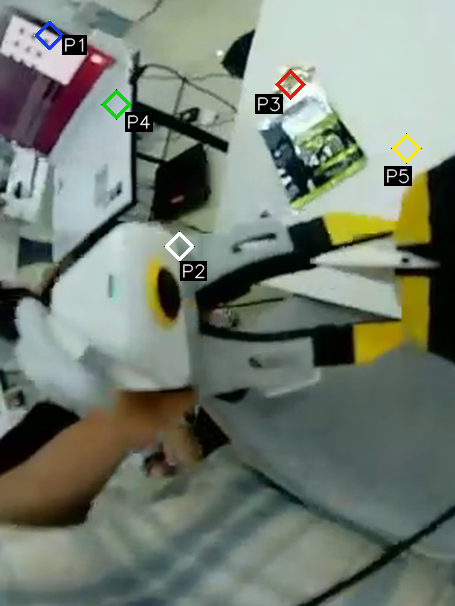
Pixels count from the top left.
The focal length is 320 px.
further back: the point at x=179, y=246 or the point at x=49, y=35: the point at x=49, y=35
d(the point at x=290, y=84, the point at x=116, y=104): 10 in
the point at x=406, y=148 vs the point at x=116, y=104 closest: the point at x=406, y=148
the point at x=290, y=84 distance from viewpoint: 15 in
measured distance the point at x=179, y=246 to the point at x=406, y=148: 11 in
